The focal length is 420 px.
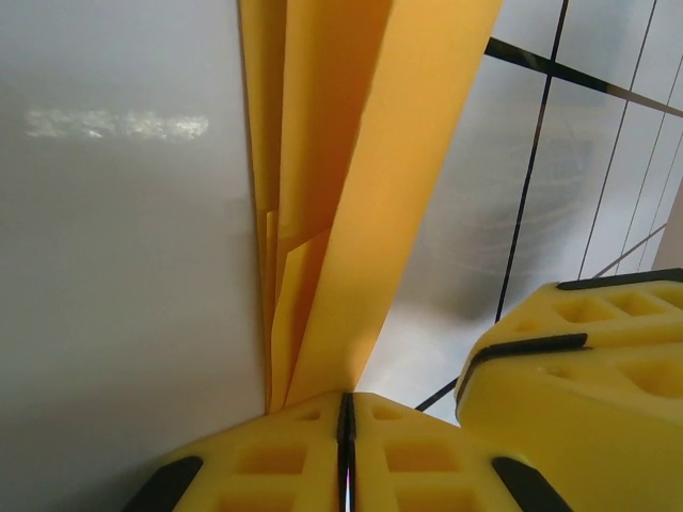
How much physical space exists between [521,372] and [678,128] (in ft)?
1.14

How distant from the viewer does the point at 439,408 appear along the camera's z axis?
0.453 feet

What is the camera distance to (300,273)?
0.223 feet

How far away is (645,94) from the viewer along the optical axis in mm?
214

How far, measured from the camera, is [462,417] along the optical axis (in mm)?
82

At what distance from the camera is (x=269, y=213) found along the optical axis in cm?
6.4

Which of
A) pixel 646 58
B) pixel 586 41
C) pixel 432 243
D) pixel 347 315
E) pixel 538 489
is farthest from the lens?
pixel 646 58

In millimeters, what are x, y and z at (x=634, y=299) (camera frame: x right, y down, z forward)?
(68, 9, 96)

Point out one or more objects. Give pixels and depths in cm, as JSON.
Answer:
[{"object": "paper plane", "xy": [356, 161], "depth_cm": 6.3}]

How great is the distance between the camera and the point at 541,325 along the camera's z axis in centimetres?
8.6

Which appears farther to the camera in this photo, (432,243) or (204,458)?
(432,243)

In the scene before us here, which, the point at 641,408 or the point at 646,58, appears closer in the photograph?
the point at 641,408

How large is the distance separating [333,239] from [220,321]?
0.072 ft

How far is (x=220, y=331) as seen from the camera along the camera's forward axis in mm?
67

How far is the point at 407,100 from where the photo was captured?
0.06m

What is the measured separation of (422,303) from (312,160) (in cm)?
6.0

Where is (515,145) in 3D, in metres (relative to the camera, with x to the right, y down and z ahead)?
(0.052, -0.033, 0.124)

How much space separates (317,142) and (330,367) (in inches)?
1.72
